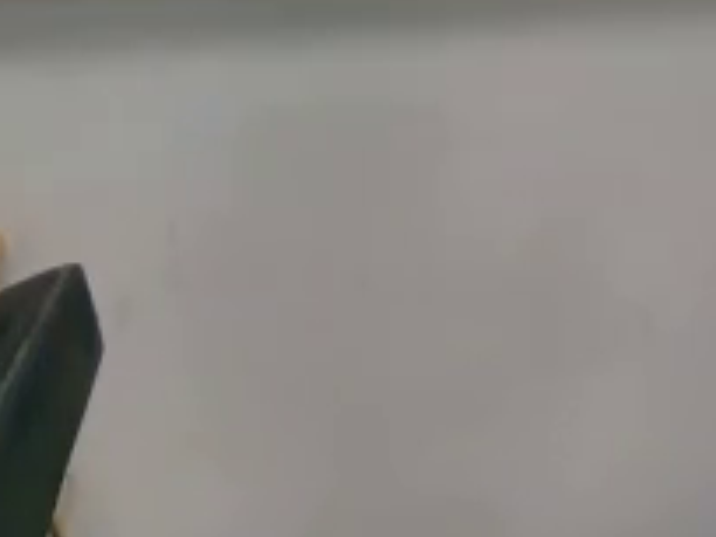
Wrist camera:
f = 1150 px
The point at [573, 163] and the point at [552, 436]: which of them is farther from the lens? The point at [552, 436]
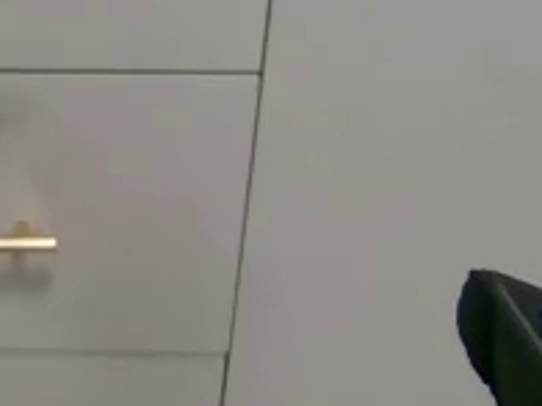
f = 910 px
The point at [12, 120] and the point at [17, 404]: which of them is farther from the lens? The point at [17, 404]
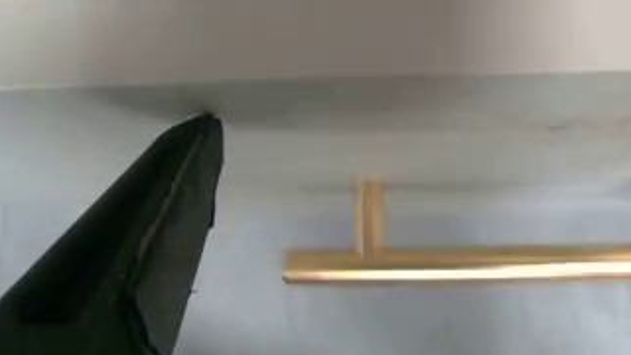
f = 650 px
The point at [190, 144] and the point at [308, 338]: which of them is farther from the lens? The point at [308, 338]
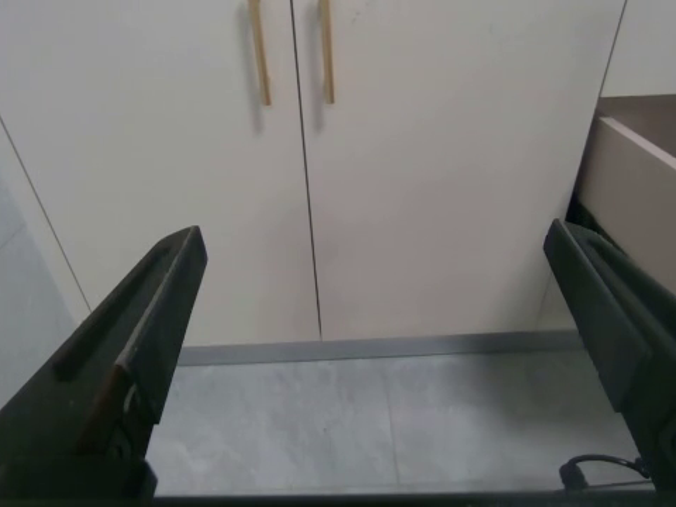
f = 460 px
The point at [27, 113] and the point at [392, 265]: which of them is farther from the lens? The point at [392, 265]
